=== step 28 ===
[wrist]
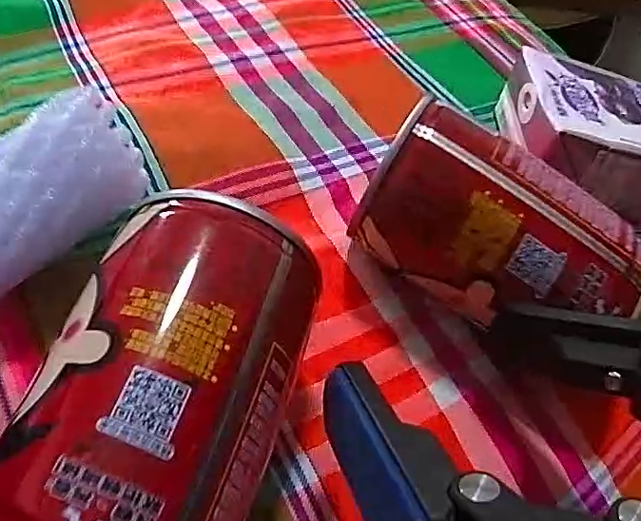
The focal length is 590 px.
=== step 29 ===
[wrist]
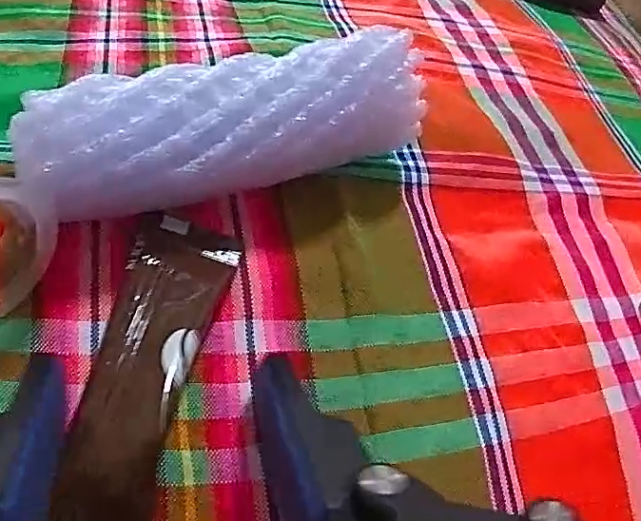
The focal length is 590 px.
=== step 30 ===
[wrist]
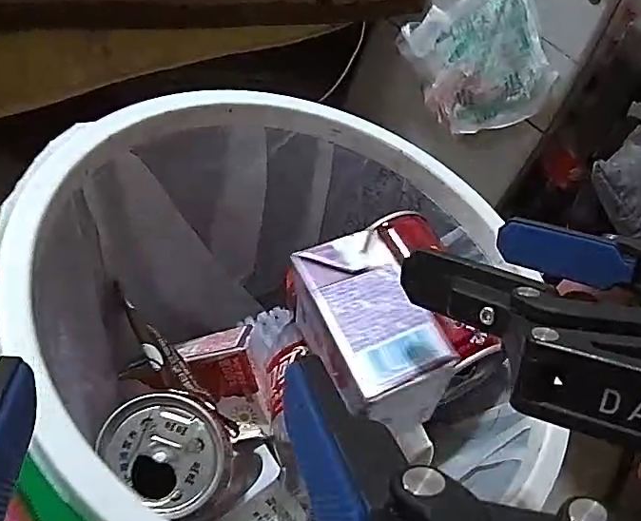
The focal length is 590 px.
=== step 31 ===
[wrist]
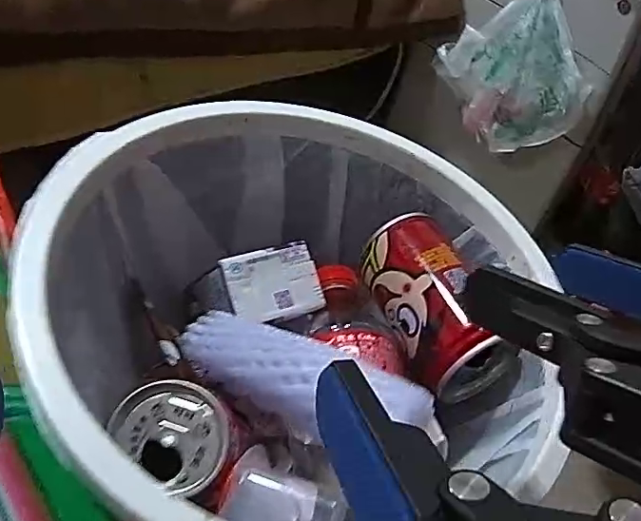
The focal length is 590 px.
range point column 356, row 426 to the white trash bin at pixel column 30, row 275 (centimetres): 13.9
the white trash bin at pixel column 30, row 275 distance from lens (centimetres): 18.6
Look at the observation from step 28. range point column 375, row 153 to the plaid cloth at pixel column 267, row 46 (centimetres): 7.0
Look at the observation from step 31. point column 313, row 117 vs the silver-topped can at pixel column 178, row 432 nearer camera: silver-topped can at pixel column 178, row 432
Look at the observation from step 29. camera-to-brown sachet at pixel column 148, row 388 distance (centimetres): 11.9
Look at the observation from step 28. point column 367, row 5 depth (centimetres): 27.3
